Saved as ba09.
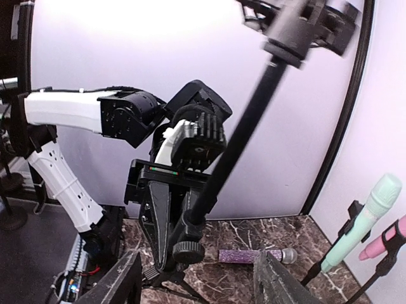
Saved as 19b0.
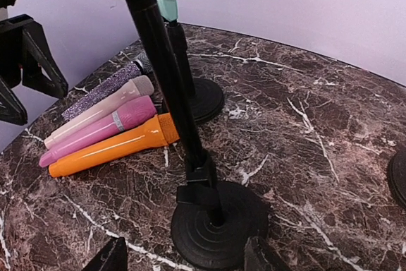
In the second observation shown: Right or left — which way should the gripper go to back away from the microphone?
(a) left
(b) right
(b)
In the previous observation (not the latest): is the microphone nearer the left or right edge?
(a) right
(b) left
(a)
